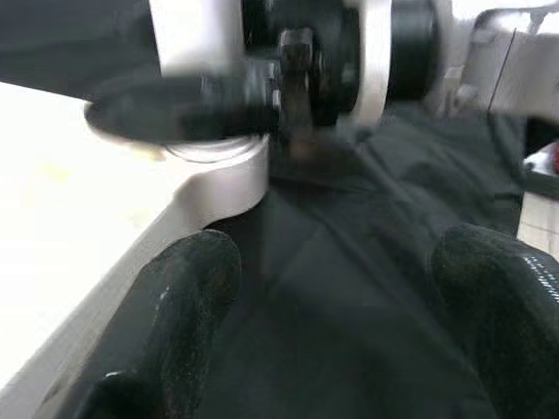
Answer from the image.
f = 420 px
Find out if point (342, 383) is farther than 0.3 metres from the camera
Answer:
no
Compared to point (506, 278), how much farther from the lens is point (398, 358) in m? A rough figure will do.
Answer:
0.08 metres
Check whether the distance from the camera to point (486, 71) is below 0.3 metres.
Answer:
yes
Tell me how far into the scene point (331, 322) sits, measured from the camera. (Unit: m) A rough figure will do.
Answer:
0.16 metres
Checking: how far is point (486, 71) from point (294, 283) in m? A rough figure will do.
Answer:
0.12 metres
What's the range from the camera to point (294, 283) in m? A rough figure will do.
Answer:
0.17 metres
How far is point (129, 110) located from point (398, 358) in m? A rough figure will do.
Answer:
0.14 metres
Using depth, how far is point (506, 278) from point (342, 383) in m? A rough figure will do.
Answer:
0.09 metres
